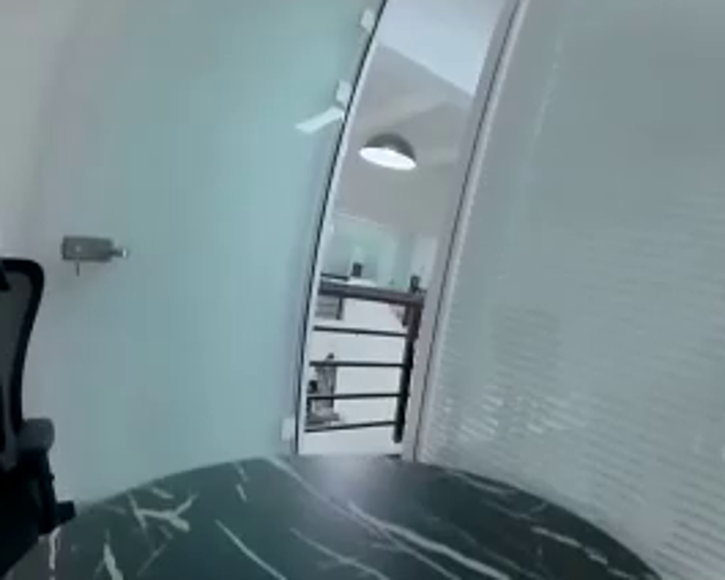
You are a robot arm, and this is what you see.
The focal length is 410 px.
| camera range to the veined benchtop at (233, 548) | 0.463 m |
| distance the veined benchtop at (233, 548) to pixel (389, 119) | 2.927 m |
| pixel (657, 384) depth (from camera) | 0.510 m |
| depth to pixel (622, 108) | 0.678 m |
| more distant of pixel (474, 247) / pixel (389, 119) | Pixel (389, 119) |
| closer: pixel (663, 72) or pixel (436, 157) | Pixel (663, 72) |
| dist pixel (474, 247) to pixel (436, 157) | 2.425 m |
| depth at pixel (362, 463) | 0.722 m |
